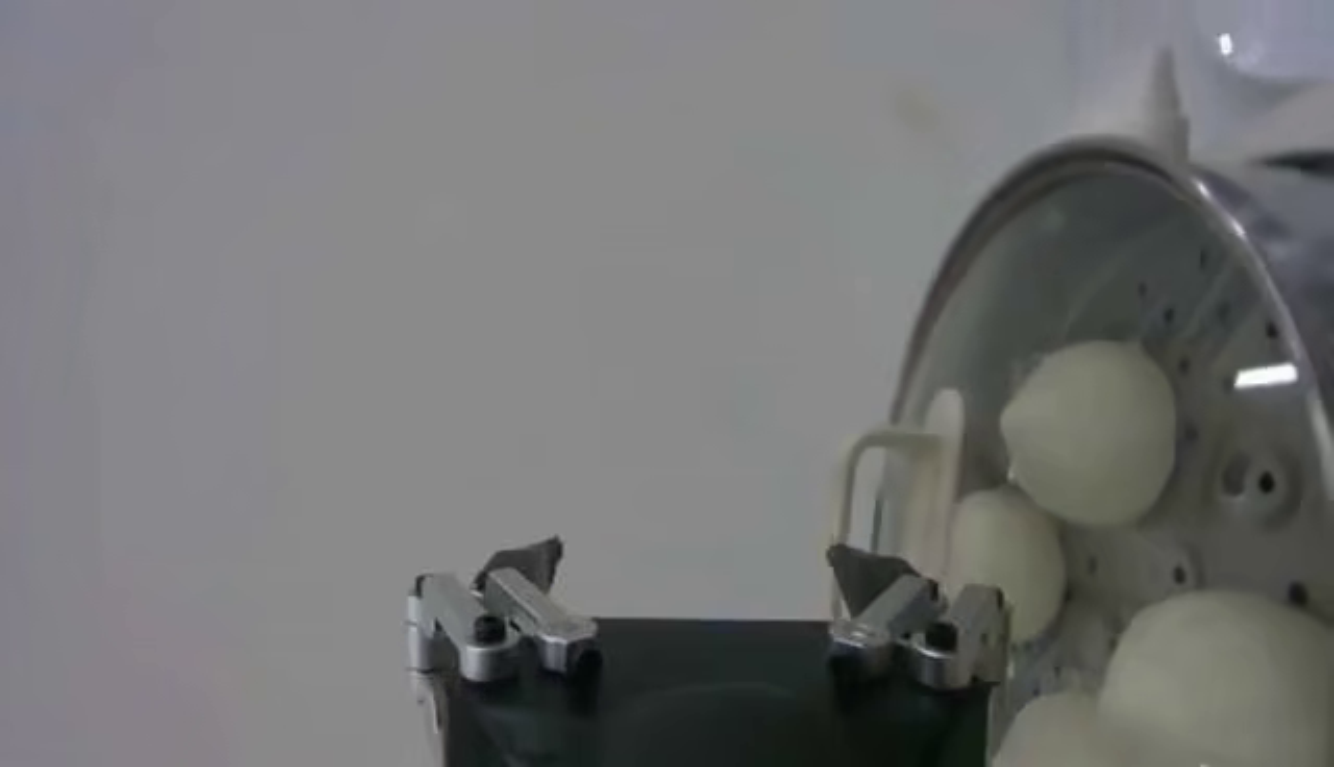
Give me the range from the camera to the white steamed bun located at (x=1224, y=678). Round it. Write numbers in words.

Nineteen centimetres.

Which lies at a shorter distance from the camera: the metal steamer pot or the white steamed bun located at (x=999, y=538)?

The metal steamer pot.

